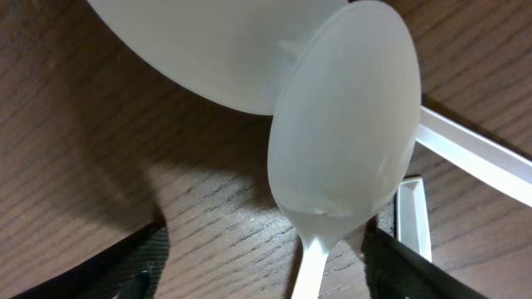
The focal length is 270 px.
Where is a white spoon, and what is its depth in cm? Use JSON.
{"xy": [346, 116], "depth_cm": 6.7}
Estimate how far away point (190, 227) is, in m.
0.10
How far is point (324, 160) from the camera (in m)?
0.07
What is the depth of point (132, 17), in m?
0.07
